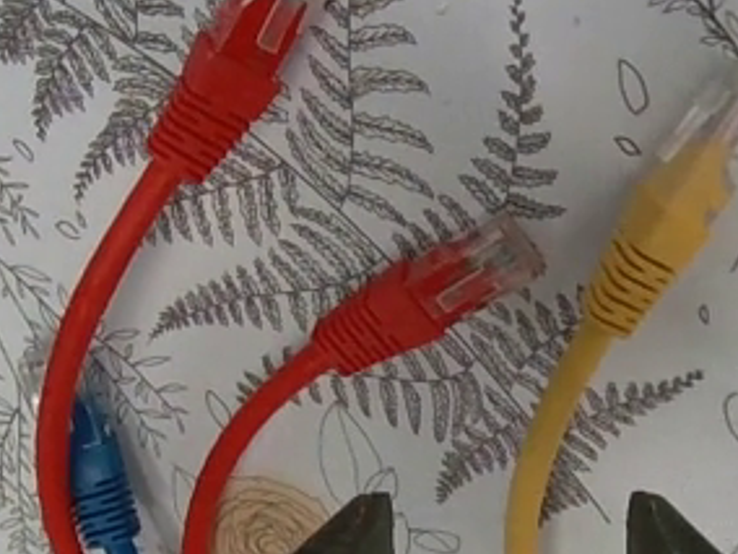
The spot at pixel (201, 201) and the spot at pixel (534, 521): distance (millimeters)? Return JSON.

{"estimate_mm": 86}

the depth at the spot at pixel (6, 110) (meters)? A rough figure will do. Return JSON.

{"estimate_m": 0.21}

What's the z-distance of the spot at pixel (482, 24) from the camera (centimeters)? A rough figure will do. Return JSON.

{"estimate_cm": 16}

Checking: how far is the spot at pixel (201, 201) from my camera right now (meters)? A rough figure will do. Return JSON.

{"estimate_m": 0.20}

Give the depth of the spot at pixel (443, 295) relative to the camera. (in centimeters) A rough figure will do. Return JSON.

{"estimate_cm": 17}

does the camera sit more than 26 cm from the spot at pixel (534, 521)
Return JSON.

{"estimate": false}

